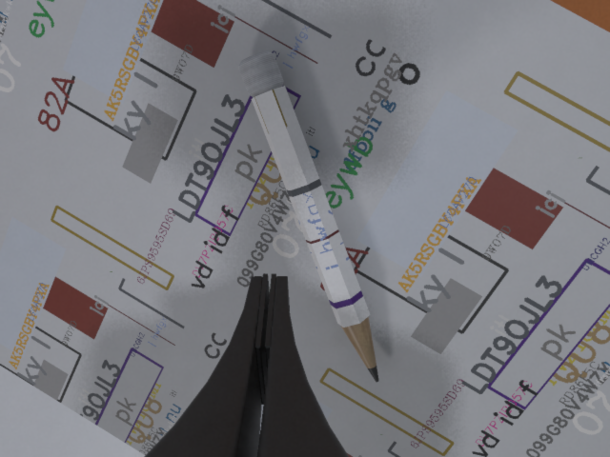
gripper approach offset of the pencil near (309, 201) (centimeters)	3.3
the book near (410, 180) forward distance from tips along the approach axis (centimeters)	3.8
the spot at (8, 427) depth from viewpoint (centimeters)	24.1
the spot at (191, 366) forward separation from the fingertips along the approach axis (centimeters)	3.0
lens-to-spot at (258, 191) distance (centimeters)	15.2
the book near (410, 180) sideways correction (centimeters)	right by 3.2
